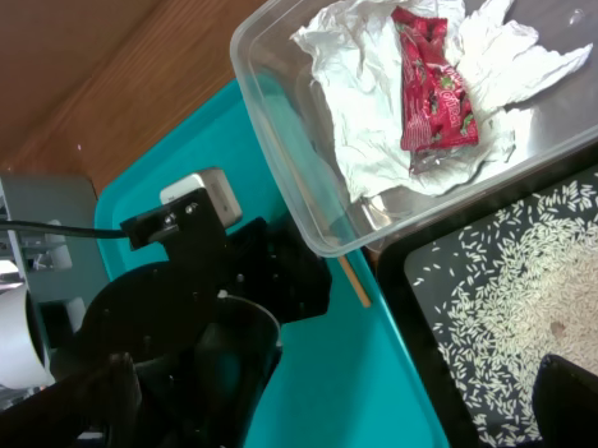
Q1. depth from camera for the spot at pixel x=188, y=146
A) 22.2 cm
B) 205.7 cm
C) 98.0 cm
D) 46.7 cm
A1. D

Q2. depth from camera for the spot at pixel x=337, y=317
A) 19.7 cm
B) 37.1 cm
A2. B

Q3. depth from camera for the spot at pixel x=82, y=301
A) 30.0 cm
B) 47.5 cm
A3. B

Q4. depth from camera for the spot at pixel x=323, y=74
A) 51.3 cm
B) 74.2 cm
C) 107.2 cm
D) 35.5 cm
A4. D

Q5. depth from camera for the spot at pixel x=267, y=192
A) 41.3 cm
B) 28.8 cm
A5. A

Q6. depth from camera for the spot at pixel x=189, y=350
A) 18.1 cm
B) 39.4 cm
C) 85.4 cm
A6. A

